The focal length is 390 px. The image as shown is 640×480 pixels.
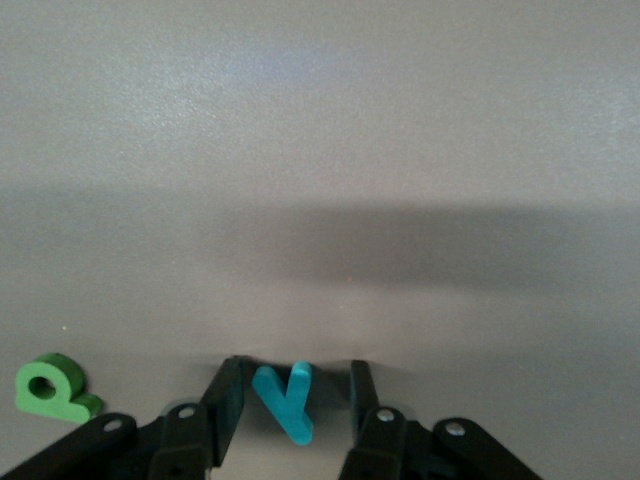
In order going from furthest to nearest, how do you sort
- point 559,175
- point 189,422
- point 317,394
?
point 317,394 > point 559,175 > point 189,422

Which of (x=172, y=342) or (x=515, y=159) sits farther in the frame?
(x=172, y=342)

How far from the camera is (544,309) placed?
14.6 centimetres

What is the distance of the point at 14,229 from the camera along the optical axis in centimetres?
15.5

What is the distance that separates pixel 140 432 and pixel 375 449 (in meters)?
0.070

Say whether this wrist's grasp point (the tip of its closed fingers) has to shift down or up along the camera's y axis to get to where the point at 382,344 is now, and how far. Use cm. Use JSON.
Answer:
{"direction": "up", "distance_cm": 1.9}

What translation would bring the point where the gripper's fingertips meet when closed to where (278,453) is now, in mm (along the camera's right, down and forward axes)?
(-8, 31, 1)

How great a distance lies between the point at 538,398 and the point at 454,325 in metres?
0.046

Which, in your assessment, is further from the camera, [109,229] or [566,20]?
[109,229]

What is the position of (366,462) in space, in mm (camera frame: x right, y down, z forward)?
(10, 51, 89)

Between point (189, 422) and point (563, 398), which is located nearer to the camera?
point (189, 422)

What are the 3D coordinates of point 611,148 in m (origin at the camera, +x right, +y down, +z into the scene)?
(0.101, -0.033, 0.134)

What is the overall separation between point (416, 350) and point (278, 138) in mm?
97

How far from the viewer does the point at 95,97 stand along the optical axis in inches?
5.64

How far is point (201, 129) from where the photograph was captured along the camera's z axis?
14.3 centimetres

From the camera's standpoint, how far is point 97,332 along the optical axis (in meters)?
0.160

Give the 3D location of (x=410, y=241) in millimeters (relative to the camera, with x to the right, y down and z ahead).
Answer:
(33, 0, 145)

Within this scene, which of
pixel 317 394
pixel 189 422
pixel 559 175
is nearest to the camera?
pixel 189 422

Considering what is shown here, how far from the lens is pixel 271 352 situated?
0.513 feet

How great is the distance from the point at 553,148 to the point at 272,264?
0.110m

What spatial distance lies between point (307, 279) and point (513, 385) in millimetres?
92

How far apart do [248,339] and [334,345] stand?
35mm

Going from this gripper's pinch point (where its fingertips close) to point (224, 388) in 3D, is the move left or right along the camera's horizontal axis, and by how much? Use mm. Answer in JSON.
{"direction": "left", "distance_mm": 23}

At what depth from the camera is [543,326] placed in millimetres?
147

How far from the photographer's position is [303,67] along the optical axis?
0.448 feet

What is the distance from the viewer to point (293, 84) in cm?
13.8

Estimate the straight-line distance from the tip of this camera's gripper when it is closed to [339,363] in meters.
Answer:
0.022
